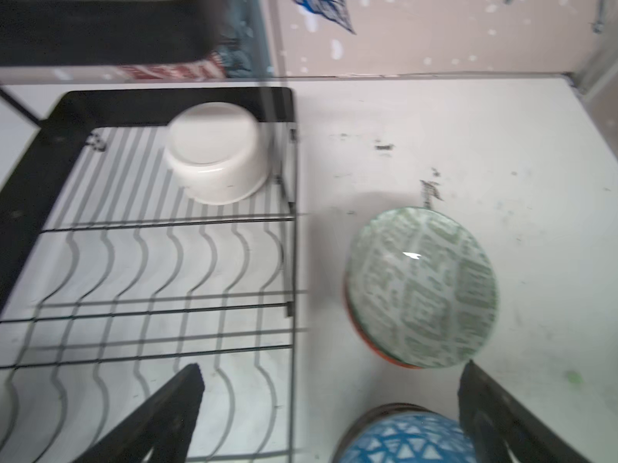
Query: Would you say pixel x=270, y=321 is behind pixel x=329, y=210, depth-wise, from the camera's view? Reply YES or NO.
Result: NO
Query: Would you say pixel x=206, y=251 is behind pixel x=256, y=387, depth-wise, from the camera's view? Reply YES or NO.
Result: YES
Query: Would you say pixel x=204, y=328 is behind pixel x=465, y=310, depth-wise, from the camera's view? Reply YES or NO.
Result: YES
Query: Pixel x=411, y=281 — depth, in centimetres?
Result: 24.2
